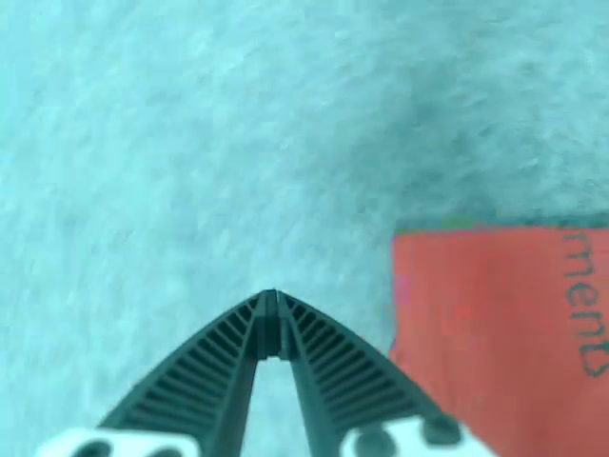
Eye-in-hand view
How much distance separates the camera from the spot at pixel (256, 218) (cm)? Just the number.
24.7
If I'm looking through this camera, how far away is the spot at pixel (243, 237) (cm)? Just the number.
24.8
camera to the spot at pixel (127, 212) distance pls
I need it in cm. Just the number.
25.8
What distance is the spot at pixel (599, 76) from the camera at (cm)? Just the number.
22.6
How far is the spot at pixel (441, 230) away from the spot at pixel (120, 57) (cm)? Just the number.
21.8
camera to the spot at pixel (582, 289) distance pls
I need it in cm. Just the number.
21.5
